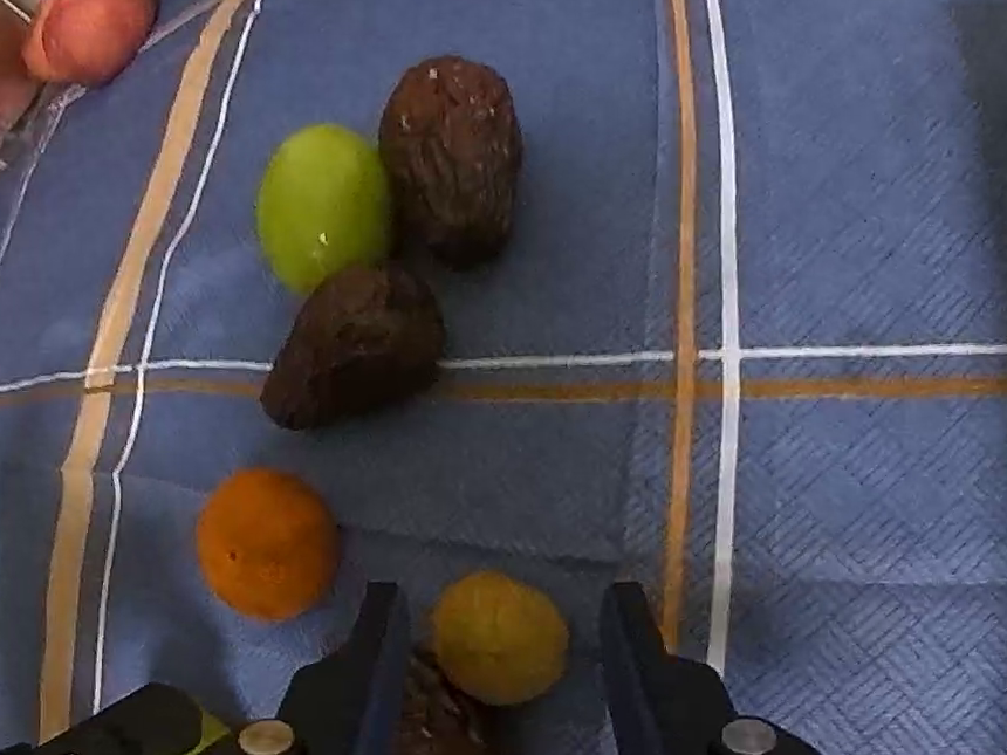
Query: Starting your eye at the yellow fruit located at (502, 637) in the image and moving it to the orange located at (262, 532), does your gaze move left or right?
1. right
2. left
Result: 2
Query: If this photo were printed on clear film and viewed from the back, would the orange located at (262, 532) be on the right or left of the yellow fruit located at (502, 637)?
1. left
2. right
Result: 2
